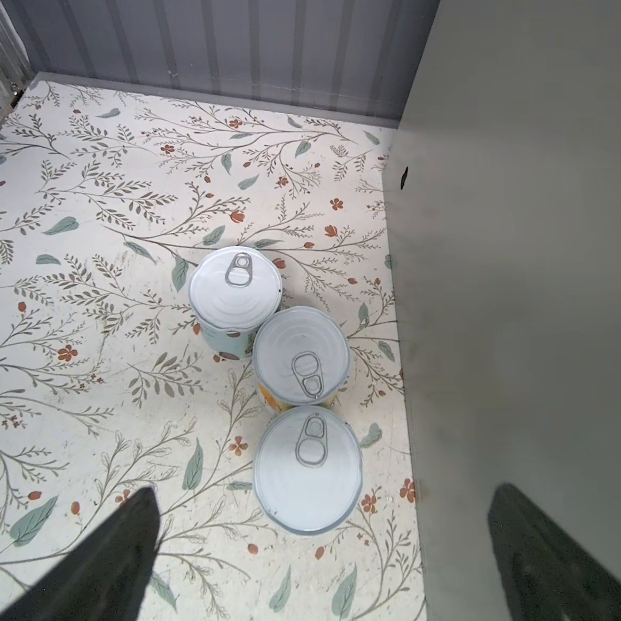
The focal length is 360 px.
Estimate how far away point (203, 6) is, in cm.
43.3
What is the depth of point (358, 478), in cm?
24.0
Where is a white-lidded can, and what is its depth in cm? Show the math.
Location: (308, 462)
Endpoints: (253, 470), (362, 470)
Span in pixels = 362 − 253 = 109 px
True span ≈ 7.3 cm
Depth = focal length × true span ÷ span in pixels = 360 × 7.3 ÷ 109 = 24.1 cm
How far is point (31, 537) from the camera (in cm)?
25.0
